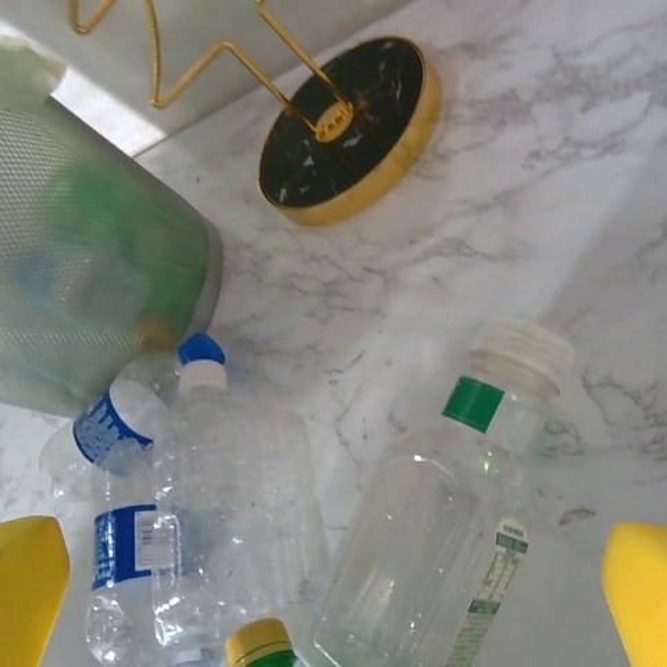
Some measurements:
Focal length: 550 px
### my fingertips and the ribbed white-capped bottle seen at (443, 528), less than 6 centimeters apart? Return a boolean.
false

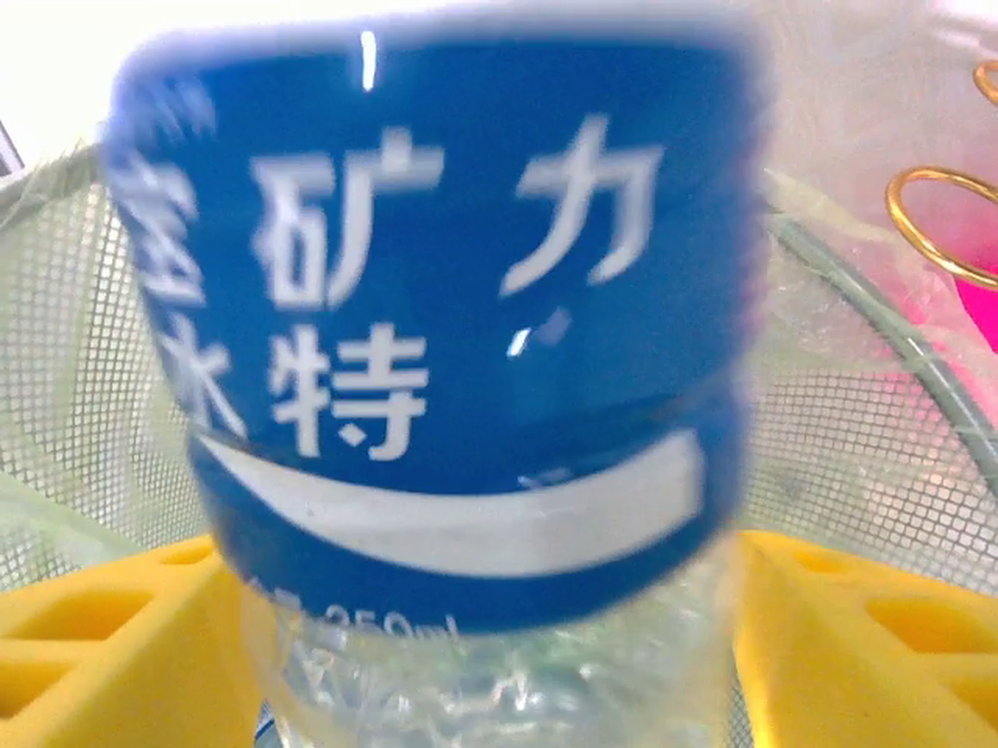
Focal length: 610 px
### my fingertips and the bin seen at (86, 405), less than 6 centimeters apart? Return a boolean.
false

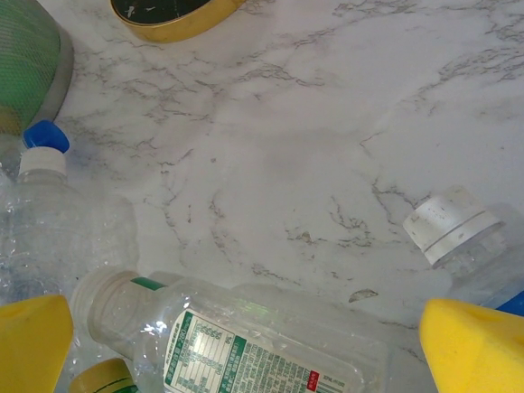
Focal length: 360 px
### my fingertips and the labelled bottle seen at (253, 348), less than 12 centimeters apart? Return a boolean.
true

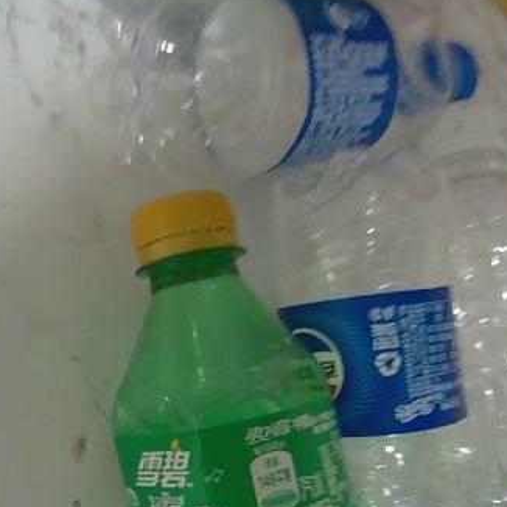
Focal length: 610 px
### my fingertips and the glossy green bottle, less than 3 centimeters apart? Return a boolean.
false

